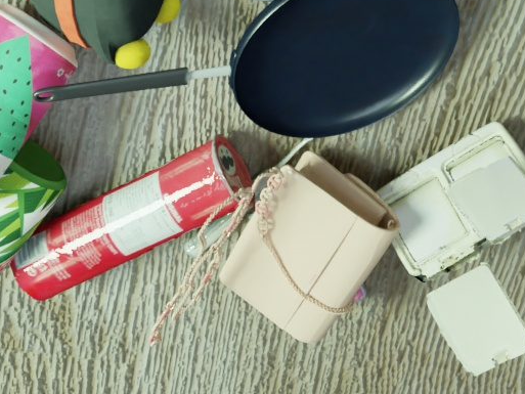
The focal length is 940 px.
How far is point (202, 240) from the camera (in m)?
0.880
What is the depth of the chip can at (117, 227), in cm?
87.4
